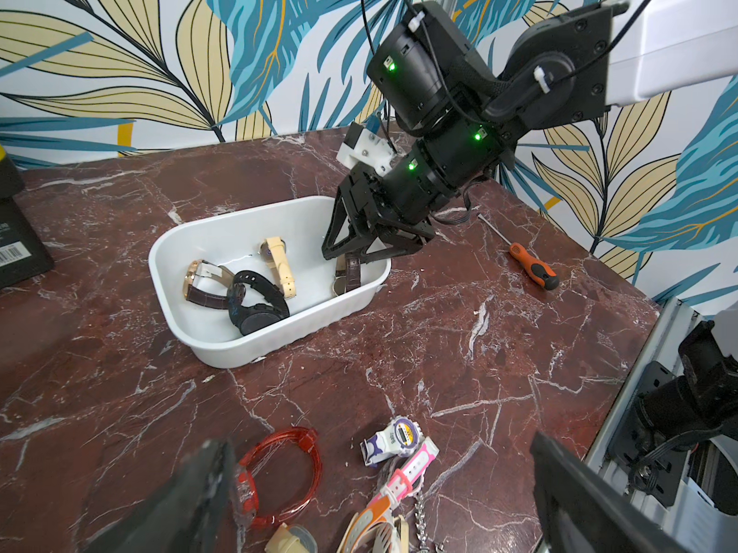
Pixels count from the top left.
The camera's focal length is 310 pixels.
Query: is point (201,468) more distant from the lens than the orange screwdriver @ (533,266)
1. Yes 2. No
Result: 2. No
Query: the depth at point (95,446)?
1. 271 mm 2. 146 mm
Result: 1. 271 mm
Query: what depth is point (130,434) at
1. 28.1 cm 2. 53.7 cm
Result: 1. 28.1 cm
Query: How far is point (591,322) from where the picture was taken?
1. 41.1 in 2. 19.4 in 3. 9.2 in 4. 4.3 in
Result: 2. 19.4 in
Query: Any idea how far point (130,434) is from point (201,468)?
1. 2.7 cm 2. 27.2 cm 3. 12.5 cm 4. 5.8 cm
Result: 2. 27.2 cm
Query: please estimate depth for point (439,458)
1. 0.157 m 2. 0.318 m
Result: 2. 0.318 m
